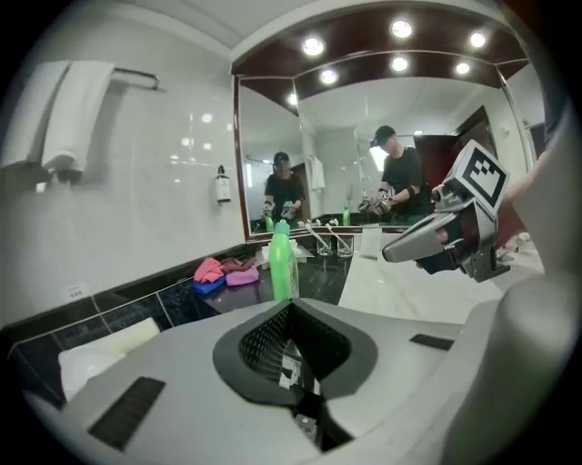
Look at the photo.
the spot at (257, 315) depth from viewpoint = 8.1 cm
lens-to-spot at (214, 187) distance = 57.2 cm
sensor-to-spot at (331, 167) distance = 205.4 cm
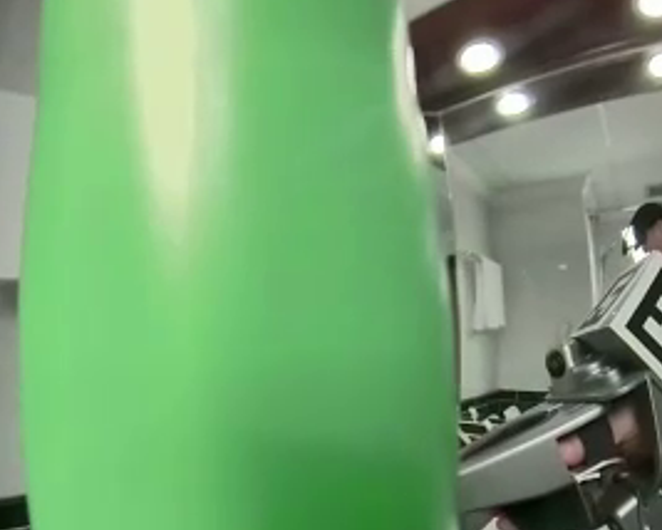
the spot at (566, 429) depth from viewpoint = 16.6 cm
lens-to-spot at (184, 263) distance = 4.3 cm
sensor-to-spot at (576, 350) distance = 21.8 cm
